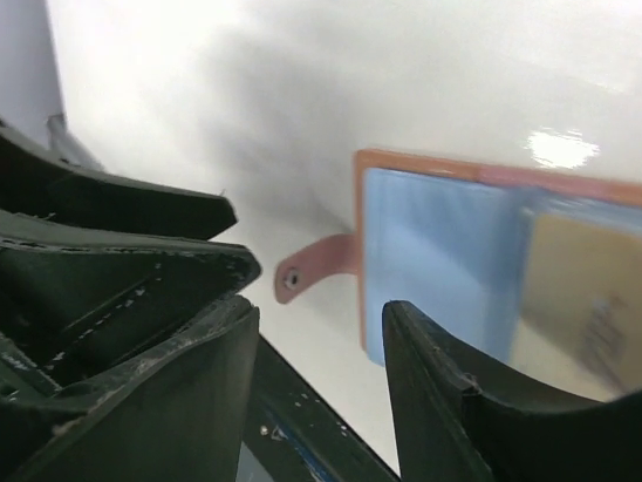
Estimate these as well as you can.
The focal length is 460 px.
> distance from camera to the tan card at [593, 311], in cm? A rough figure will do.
14 centimeters
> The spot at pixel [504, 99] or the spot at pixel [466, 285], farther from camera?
the spot at pixel [466, 285]
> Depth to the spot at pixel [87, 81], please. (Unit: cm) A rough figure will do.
44 centimeters
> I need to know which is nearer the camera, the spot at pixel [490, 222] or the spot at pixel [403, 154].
the spot at pixel [490, 222]
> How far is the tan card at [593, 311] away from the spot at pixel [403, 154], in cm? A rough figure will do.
9 centimeters
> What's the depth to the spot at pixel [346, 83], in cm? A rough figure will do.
20 centimeters
